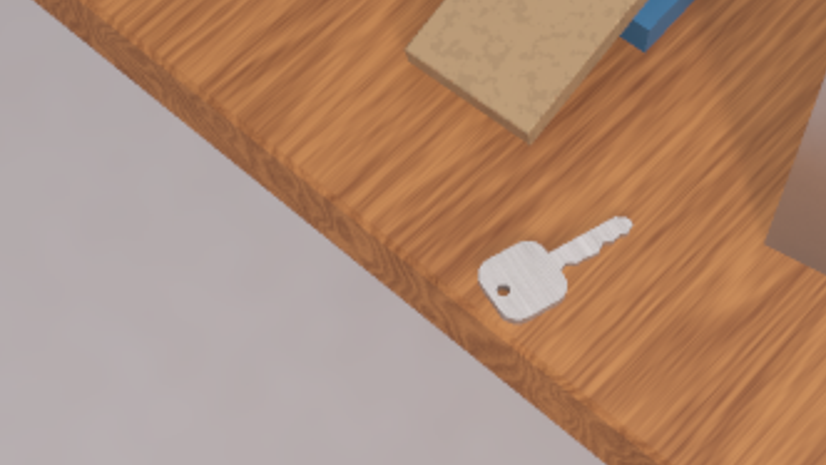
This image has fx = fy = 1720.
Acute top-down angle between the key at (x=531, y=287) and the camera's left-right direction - 31°
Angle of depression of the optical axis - 60°
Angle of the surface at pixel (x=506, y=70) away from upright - 77°
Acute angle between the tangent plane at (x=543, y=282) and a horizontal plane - 0°
